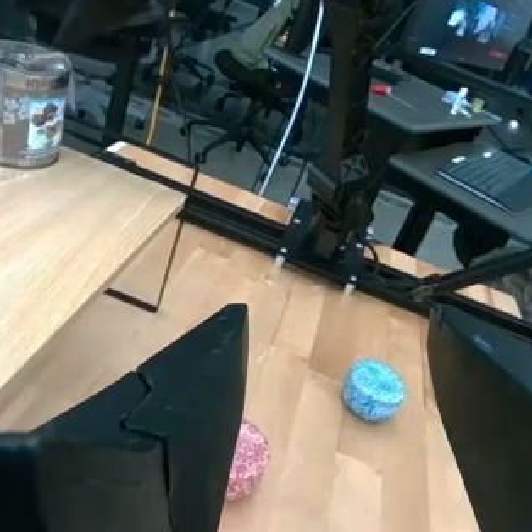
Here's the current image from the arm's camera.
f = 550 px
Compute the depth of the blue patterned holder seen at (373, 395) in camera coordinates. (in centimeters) It's 55.7 centimeters away.
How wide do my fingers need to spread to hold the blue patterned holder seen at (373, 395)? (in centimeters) Looks like 6.3 centimeters.
